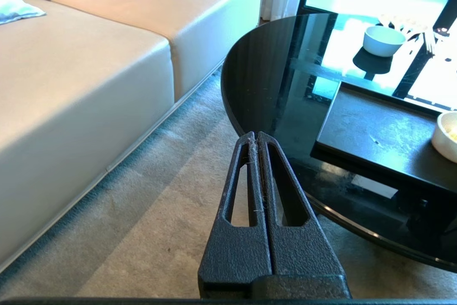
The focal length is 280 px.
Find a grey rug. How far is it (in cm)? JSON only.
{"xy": [120, 249], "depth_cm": 83.6}
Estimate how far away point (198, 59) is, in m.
1.107
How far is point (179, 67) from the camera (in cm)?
101.2
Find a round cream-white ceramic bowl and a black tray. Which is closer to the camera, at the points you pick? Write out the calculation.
Round cream-white ceramic bowl: at (383, 38), depth ≈ 85.2 cm
Black tray: at (378, 127), depth ≈ 58.5 cm
Compare the depths: 58.5 < 85.2
Answer: black tray
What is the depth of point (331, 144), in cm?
54.2
